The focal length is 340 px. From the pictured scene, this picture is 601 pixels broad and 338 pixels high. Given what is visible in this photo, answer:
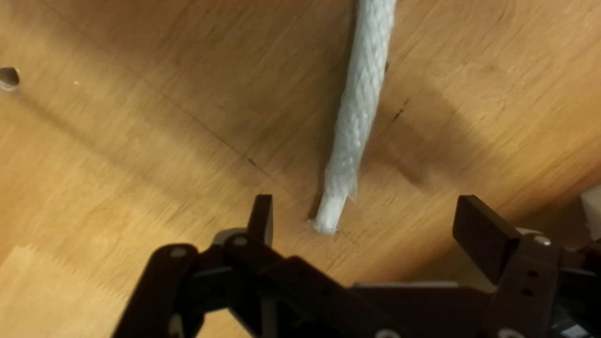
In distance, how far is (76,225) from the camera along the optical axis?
192 mm

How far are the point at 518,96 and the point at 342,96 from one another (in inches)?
3.63

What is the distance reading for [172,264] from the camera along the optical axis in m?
0.101

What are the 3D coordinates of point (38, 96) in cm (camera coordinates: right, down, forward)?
(-12.7, -3.6, 16.6)

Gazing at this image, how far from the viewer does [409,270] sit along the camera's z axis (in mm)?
215

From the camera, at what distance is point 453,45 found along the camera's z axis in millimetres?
168

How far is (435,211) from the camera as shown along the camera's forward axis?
0.659ft

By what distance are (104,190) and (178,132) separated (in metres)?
0.054

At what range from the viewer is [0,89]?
164 mm

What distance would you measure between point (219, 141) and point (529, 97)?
0.162 metres

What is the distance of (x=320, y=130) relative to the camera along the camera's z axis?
179 mm

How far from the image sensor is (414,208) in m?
0.199

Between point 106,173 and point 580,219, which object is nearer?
point 106,173

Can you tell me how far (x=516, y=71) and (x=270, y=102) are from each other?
0.125m

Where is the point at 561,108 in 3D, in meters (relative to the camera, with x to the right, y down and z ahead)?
(0.137, -0.033, 0.182)

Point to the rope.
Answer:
(356, 114)

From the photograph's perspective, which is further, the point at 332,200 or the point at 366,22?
the point at 332,200
